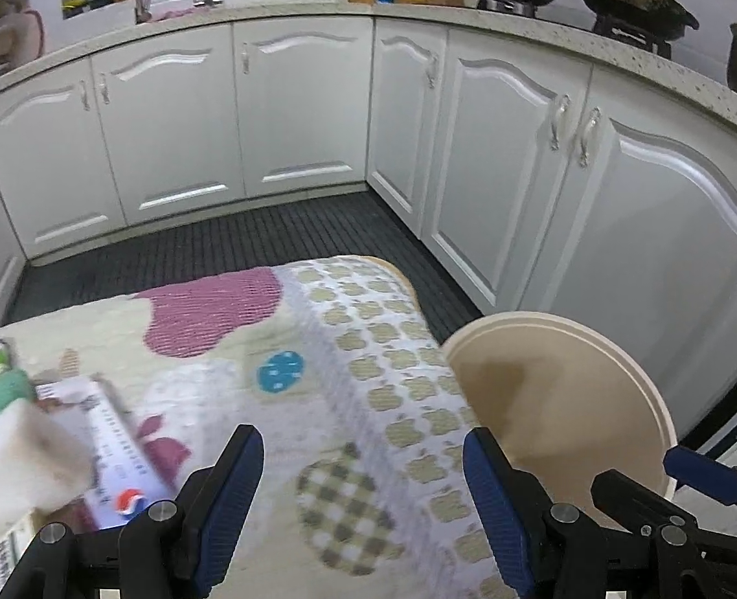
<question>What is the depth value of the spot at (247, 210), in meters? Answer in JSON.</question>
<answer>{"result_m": 1.432}</answer>
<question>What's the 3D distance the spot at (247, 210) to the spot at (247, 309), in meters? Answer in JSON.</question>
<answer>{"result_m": 1.249}</answer>
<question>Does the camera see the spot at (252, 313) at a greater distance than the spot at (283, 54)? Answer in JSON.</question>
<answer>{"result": false}</answer>
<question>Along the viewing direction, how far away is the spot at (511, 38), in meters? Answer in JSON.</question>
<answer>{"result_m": 0.637}</answer>
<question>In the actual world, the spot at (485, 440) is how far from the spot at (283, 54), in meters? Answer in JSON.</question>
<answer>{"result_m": 1.340}</answer>
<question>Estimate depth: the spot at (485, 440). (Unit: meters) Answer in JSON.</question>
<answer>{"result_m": 0.105}</answer>
